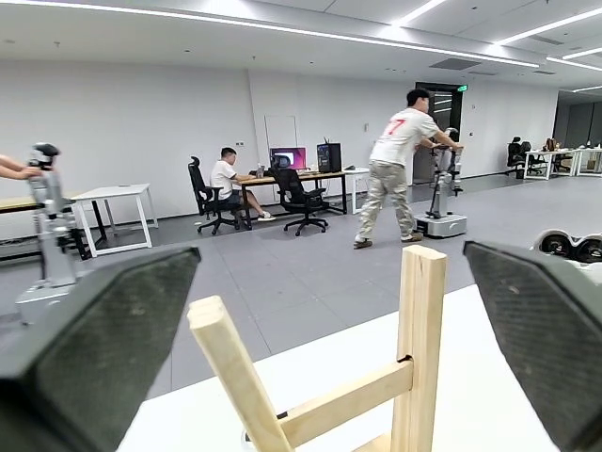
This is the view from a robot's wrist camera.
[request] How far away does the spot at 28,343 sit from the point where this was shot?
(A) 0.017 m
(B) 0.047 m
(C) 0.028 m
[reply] B
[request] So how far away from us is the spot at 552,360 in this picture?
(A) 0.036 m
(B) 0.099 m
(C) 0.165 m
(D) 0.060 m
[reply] D
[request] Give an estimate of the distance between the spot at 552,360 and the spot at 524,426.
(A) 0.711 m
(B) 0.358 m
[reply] B
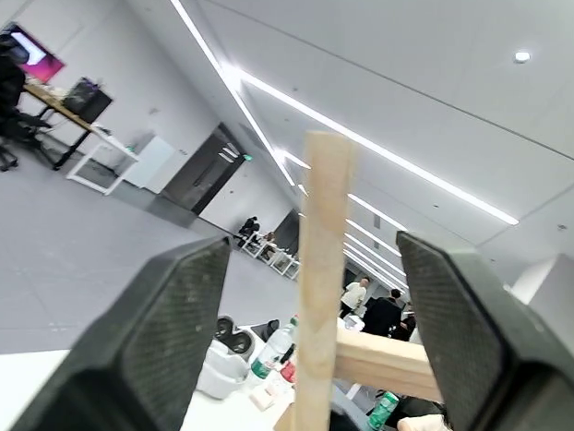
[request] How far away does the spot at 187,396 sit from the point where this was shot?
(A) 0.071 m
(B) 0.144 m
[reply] A
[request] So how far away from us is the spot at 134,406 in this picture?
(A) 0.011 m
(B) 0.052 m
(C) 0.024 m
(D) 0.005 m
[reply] B
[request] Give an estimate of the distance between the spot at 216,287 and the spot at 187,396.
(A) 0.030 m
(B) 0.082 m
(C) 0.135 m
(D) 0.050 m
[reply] A
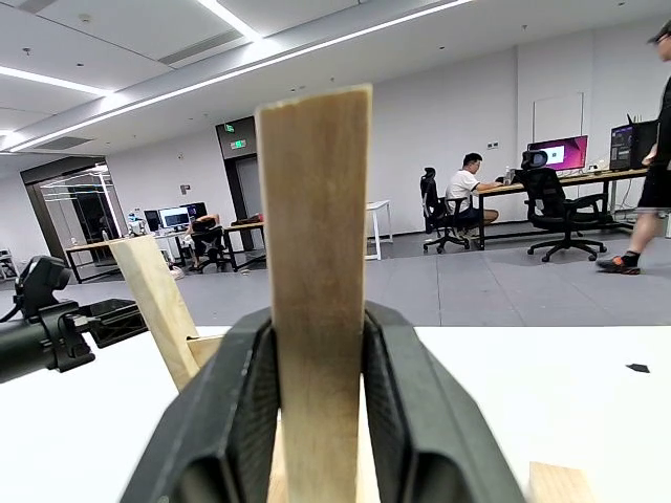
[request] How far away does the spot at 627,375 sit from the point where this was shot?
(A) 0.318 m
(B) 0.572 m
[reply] A
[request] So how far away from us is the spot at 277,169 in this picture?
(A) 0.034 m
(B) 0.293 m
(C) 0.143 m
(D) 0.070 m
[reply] D
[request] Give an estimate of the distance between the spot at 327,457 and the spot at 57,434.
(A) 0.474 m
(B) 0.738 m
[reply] A
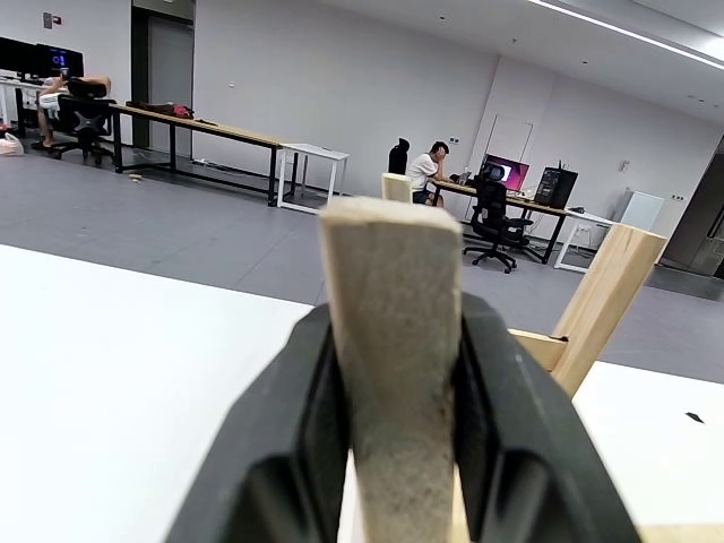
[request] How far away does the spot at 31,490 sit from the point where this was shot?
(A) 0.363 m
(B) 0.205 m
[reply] B
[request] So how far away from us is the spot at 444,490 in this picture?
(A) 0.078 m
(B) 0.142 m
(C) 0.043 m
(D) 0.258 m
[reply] A
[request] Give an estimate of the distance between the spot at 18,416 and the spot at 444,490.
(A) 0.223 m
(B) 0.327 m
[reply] B
